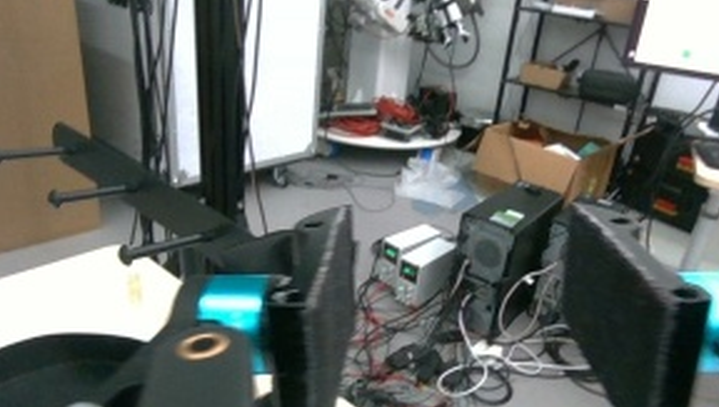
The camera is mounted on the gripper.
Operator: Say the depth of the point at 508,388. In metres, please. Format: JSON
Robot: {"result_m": 1.35}
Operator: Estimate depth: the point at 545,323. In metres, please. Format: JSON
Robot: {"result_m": 1.58}
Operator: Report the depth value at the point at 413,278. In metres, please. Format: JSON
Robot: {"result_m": 1.65}
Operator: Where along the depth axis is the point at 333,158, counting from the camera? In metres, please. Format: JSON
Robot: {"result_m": 2.90}
